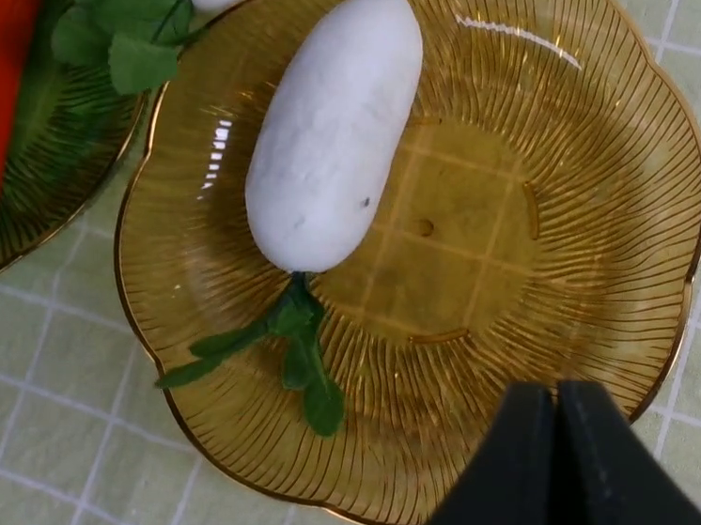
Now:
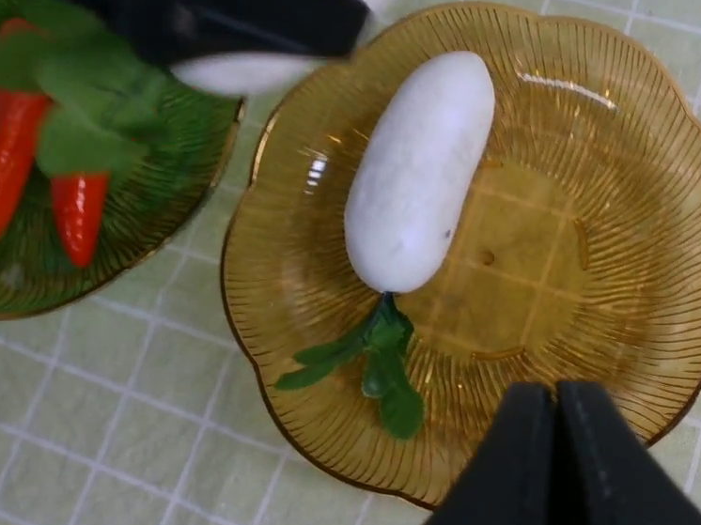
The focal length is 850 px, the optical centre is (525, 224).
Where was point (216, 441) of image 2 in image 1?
[125, 440]
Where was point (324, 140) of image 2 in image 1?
[234, 97]
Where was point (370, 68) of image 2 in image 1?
[284, 11]
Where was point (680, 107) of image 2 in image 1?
[641, 53]
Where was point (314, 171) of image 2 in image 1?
[222, 133]
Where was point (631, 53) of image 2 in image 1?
out of view
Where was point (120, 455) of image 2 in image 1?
[20, 457]
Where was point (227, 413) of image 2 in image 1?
[136, 409]
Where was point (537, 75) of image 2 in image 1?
[479, 18]
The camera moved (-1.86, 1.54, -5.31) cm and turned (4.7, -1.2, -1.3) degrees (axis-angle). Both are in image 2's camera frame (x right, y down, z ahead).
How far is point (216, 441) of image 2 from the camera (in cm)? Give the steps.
Same point in image 1: (125, 440)
Lens distortion: small
Corrected for the turn = (125, 440) rotated by (-4.7, 1.2, 1.3) degrees = (132, 504)
Parallax in x = 132 - 216 = -84 px
Pixels from centre = 132 - 525 = -393 px
Depth = (focal length * move right - pixels from centre * move ahead) / parallax = (850 * (-1.86) - (-393) * (-5.31)) / (-84) = (-1581 - 2086.83) / (-84) = -3667.83 / (-84) = 43.7 cm
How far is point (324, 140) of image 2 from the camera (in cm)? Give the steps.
Same point in image 1: (234, 97)
Lens distortion: small
Corrected for the turn = (234, 97) rotated by (-4.7, 1.2, 1.3) degrees = (258, 162)
Parallax in x = 258 - 324 = -66 px
Pixels from centre = 258 - 525 = -267 px
Depth = (focal length * move right - pixels from centre * move ahead) / parallax = (850 * (-1.86) - (-267) * (-5.31)) / (-66) = (-1581 - 1417.77) / (-66) = -2998.77 / (-66) = 45.4 cm
